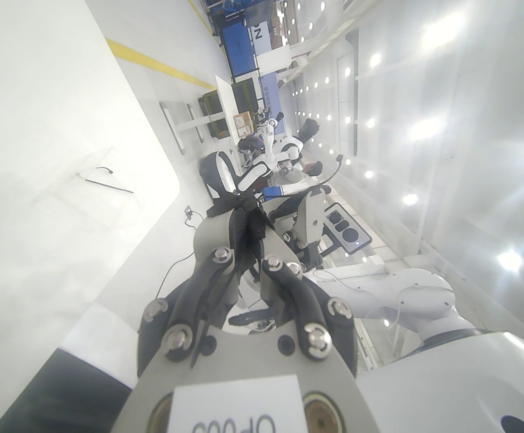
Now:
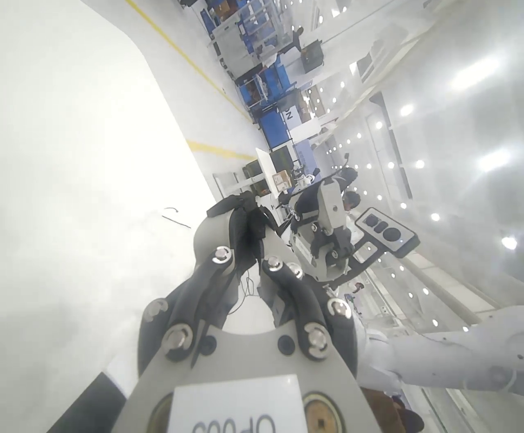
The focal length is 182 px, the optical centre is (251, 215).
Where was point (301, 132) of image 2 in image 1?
[269, 61]
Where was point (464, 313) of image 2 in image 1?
[367, 248]
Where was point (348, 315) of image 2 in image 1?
on the gripper
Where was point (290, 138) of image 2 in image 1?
[256, 68]
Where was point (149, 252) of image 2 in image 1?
[76, 232]
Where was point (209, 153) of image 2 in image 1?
[153, 70]
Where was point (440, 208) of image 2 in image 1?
[374, 167]
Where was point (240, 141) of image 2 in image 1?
[195, 59]
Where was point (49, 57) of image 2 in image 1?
out of view
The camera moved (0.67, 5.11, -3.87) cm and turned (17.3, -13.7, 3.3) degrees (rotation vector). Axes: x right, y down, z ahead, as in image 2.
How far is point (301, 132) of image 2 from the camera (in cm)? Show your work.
In image 1: (269, 61)
Lens distortion: small
Without the rotation = (269, 61) rotated by (-17.3, 13.7, -3.3) degrees = (301, 132)
Parallax in x = 301 - 301 = 0 px, too small to triangulate
Estimated depth ≈ 601.9 cm
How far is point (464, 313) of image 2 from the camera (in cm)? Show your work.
In image 1: (367, 248)
Lens distortion: small
Without the rotation = (367, 248) rotated by (-17.3, 13.7, -3.3) degrees = (467, 315)
Parallax in x = 467 - 464 = 3 px, too small to triangulate
Estimated depth ≈ 383.4 cm
